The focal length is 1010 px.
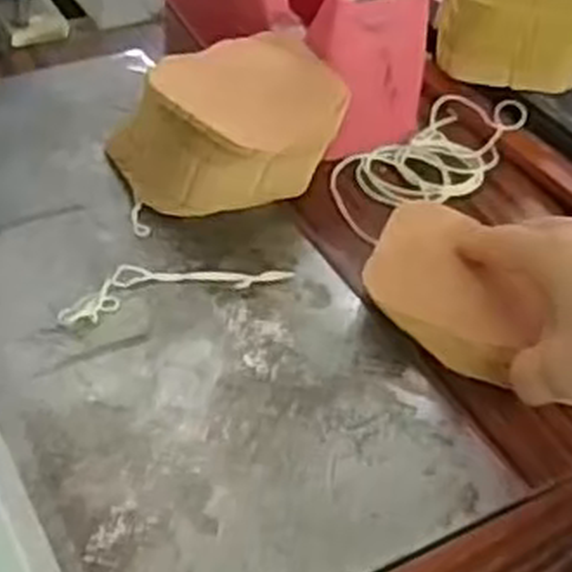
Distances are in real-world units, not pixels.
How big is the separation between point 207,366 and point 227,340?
1.8 cm

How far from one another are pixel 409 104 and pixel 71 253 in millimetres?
205

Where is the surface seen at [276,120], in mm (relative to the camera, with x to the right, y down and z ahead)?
(-5, -78, 472)

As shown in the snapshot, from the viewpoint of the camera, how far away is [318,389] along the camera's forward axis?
429mm

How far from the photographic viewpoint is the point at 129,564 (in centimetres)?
36.2

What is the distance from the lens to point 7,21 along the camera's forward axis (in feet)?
1.923

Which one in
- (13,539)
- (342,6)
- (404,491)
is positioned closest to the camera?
(13,539)

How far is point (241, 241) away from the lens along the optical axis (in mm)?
491

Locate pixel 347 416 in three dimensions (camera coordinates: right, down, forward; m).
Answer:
(0.025, 0.053, 0.421)

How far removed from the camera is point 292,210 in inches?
20.07

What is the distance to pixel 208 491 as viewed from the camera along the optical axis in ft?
1.271

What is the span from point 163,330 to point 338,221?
0.389 ft

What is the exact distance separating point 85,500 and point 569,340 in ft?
0.612

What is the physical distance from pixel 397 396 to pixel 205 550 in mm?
109

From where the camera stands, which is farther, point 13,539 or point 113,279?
point 113,279

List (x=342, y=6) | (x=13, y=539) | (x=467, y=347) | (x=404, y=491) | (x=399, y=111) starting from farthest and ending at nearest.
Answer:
(x=399, y=111) > (x=342, y=6) > (x=467, y=347) > (x=404, y=491) > (x=13, y=539)

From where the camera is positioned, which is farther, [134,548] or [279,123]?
[279,123]

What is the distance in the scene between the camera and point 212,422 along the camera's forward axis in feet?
1.347

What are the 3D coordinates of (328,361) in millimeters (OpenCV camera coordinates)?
(18, 32, 441)

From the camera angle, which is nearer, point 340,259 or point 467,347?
point 467,347

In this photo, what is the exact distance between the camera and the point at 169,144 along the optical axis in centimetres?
48.0

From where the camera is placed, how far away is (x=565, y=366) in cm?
37.8

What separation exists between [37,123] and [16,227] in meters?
0.093
